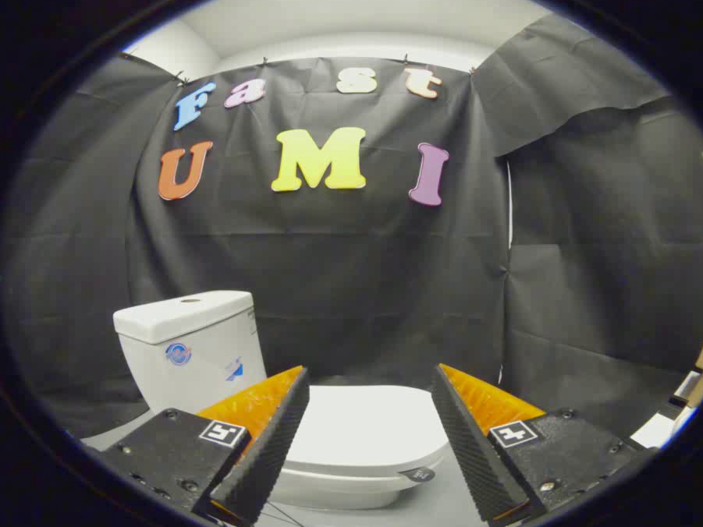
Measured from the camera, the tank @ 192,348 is 14 inches away.
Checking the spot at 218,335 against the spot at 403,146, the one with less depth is the spot at 218,335.
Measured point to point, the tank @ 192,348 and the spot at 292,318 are 29 inches apart.
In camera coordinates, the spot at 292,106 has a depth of 36 inches.
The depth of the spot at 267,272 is 40 inches.
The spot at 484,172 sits 36 inches from the camera.
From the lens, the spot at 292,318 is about 42 inches away.
